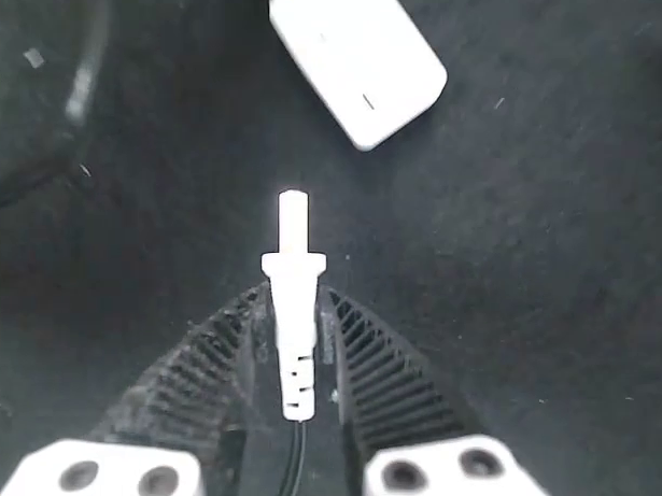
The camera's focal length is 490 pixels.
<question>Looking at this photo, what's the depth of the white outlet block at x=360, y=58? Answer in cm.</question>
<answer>Roughly 13.0 cm.</answer>
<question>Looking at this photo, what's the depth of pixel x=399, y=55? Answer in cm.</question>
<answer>Roughly 13.0 cm.</answer>
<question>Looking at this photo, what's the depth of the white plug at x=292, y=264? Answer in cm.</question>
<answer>Roughly 11.4 cm.</answer>
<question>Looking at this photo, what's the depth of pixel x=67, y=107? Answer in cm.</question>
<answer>Roughly 15.2 cm.</answer>
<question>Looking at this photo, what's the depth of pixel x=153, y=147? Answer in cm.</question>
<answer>Roughly 15.6 cm.</answer>
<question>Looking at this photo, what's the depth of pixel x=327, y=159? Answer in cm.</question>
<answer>Roughly 15.8 cm.</answer>
